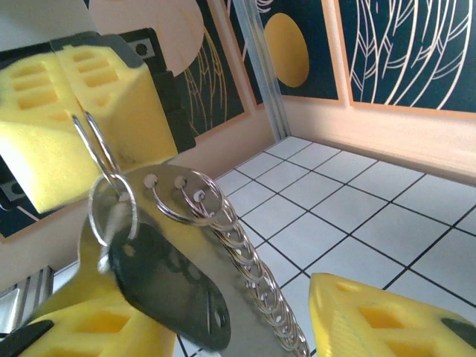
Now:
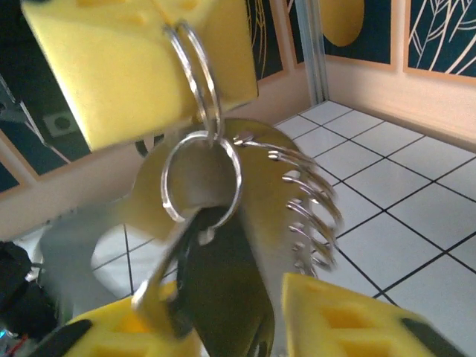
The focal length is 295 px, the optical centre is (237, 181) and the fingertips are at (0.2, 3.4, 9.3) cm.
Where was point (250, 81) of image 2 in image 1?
[166, 143]
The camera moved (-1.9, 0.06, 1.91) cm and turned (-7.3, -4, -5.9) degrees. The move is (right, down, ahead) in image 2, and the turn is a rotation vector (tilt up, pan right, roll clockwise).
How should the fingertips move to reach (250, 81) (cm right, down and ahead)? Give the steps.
Same point in image 1: (166, 143)
Lens distortion: small
Without the rotation = (166, 143) rotated by (7.3, 4, 5.9) degrees = (192, 99)
Disparity in x = 192 - 250 = -58 px
Pixels from centre = 192 - 237 = -45 px
Depth = (focal length * move right - pixels from centre * move ahead) / disparity = (295 * (-1.9) - (-45) * 1.91) / (-58) = (-560.5 - (-85.95)) / (-58) = -474.55 / (-58) = 8.2 cm
Right of the camera = (x - centre x) * depth / focal length = (250 - 237) * 8.2 / 295 = 0.4 cm
Down from the camera = (y - centre y) * depth / focal length = (81 - 181) * 8.2 / 295 = -2.8 cm
Offset = (right, down, depth) - fingertips = (0.4, -2.8, 8.2) - (0.2, 3.4, 9.3) = (0.2, -6.2, -1.1) cm
Would closing now pinch that exact spot? no
